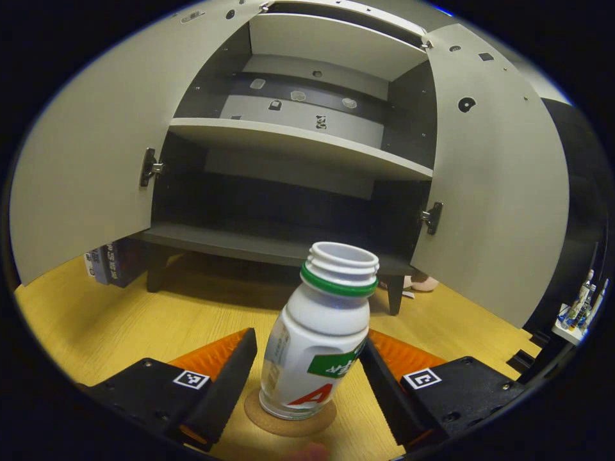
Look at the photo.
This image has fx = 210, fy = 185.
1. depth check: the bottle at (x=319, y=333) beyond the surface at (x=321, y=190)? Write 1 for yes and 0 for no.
0
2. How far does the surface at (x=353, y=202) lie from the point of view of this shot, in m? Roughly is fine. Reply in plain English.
The range from the camera to the surface at (x=353, y=202) is 0.52 meters.
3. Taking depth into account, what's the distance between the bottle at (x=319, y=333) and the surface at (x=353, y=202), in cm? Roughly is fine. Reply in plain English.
From the bottle at (x=319, y=333) to the surface at (x=353, y=202) it is 47 centimeters.
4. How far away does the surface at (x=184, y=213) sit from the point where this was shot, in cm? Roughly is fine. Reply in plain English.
The distance between the lens and the surface at (x=184, y=213) is 36 centimeters.
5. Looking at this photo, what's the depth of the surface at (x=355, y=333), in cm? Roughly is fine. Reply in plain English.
From the viewpoint of this photo, the surface at (x=355, y=333) is 9 centimeters away.
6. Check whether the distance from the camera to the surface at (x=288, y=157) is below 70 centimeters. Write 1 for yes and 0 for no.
1
